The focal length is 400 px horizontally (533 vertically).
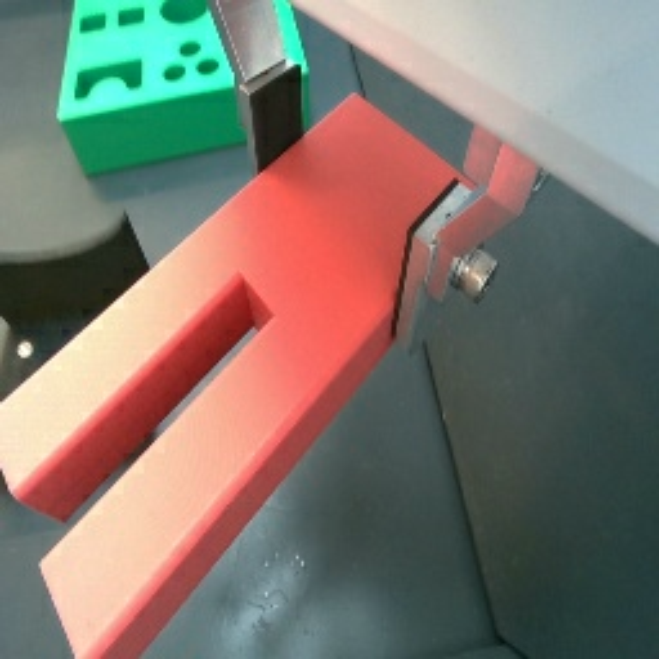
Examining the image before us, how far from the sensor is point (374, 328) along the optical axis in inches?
5.23

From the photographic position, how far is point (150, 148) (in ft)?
1.29

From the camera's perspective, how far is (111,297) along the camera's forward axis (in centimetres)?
31.6

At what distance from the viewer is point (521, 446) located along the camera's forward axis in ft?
0.78

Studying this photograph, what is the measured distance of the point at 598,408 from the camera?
210mm

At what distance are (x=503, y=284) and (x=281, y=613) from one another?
211 mm

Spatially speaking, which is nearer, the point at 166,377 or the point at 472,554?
the point at 166,377

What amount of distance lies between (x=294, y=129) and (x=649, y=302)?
7.42 inches

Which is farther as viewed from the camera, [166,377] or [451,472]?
[451,472]

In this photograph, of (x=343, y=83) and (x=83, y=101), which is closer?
(x=83, y=101)

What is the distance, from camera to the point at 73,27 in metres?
0.42

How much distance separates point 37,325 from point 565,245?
38.2 centimetres

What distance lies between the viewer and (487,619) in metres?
0.24

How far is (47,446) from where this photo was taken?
116 mm

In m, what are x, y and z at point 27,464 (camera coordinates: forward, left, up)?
(0.114, 0.085, -0.029)

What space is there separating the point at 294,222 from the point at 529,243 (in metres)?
0.18

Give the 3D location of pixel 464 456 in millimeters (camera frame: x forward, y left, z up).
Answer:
(264, -94, -63)

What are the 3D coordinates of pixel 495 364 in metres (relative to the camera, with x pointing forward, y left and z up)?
(0.260, -0.113, -0.017)

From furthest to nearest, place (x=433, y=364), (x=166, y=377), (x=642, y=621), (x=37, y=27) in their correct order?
(x=37, y=27) → (x=433, y=364) → (x=642, y=621) → (x=166, y=377)

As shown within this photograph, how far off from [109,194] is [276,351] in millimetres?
337

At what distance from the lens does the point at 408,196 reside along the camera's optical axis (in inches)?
5.97

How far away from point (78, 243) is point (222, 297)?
205 millimetres

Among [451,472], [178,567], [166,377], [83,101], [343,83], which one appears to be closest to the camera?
[178,567]
